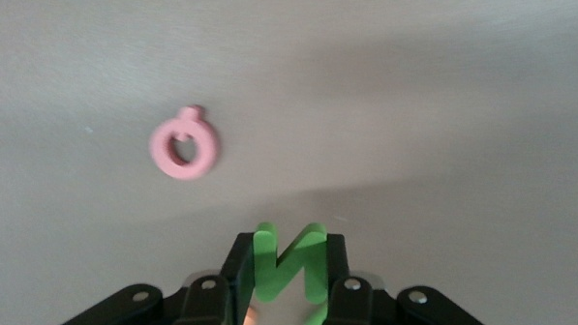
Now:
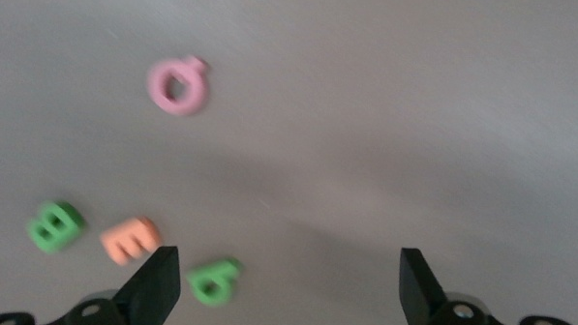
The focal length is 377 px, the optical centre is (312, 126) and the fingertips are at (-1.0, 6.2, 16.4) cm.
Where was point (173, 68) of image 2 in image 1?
[171, 130]
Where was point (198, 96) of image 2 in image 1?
[209, 144]
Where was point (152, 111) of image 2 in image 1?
[172, 186]
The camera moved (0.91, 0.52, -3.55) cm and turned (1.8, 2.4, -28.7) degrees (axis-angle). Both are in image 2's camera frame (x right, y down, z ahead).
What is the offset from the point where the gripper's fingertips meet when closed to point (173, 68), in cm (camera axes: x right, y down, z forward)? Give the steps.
In image 1: (171, 130)
Lens distortion: small
With the camera's turn undone = (171, 130) rotated by (-1.8, -2.4, 28.7) degrees = (166, 68)
Shift in x = 166 - 173 = -7 px, too small to triangulate
Estimated depth ≈ 23.0 cm
Right of the camera = (x - centre x) * depth / focal length = (173 - 312) * 23.0 / 377 = -8.5 cm
Down from the camera = (y - centre y) * depth / focal length = (68 - 126) * 23.0 / 377 = -3.5 cm
Offset = (right, down, depth) - fingertips = (-8.5, -3.5, 23.0) - (-1.0, 6.2, 16.4) = (-7.5, -9.7, 6.6) cm
Would the fingertips close on that exact spot? no
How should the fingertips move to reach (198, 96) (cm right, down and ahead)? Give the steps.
In image 1: (209, 144)
Lens distortion: small
With the camera's turn undone = (209, 144) rotated by (-1.8, -2.4, 28.7) degrees = (194, 99)
Shift in x = 194 - 198 = -4 px, too small to triangulate
Estimated depth ≈ 23.2 cm
Right of the camera = (x - centre x) * depth / focal length = (198 - 312) * 23.2 / 377 = -7.0 cm
Down from the camera = (y - centre y) * depth / focal length = (96 - 126) * 23.2 / 377 = -1.8 cm
Offset = (right, down, depth) - fingertips = (-7.0, -1.8, 23.2) - (-1.0, 6.2, 16.4) = (-6.0, -8.0, 6.8) cm
Would the fingertips close on that exact spot? no
